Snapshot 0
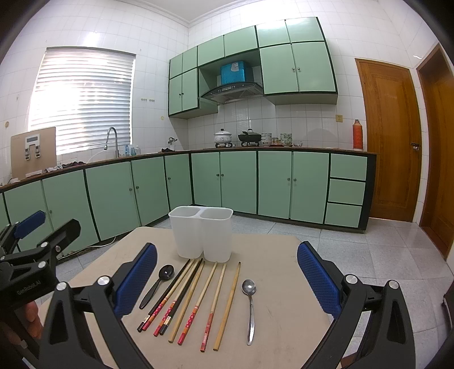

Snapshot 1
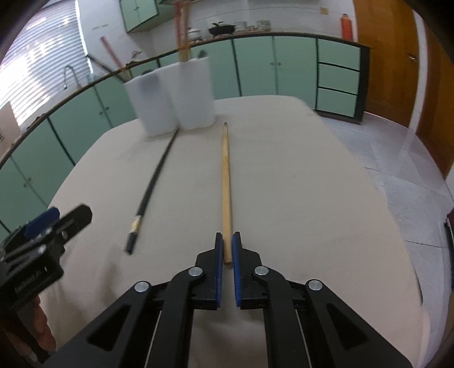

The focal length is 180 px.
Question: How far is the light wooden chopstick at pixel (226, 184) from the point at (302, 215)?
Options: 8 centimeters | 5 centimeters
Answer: 8 centimeters

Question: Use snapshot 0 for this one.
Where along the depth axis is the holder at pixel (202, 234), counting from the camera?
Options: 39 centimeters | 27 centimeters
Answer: 39 centimeters

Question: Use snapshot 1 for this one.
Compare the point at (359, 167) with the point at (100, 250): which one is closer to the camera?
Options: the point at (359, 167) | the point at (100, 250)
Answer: the point at (100, 250)

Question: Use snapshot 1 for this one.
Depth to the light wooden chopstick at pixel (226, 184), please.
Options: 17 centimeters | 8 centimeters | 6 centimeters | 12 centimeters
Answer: 17 centimeters

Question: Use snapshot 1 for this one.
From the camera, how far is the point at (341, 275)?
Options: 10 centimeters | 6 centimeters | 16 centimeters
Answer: 10 centimeters

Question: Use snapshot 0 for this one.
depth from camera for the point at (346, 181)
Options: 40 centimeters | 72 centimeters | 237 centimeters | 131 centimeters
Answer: 131 centimeters

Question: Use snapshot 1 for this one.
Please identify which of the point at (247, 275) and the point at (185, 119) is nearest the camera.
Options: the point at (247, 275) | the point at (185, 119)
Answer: the point at (247, 275)

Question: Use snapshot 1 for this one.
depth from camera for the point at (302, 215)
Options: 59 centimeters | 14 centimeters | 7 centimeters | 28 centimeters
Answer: 14 centimeters

